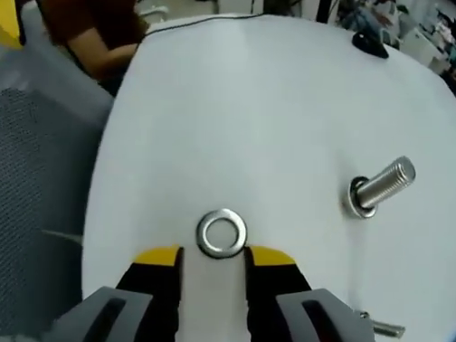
The washer near <213, 251>: how wide, in cm? Return JSON.
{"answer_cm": 3.5}
Find the real distance, not the image one, between the shiny steel bolt near <366, 193> and the washer near <213, 251>. Answer in cm. Return JSON.
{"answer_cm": 12.1}
What is the distance between the camera and the shiny steel bolt near <366, 193>, in cm? Return JSON.
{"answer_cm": 10.5}
What's the z-distance of the washer near <213, 251> from the camera, in cm? Return JSON.
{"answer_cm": 12.2}
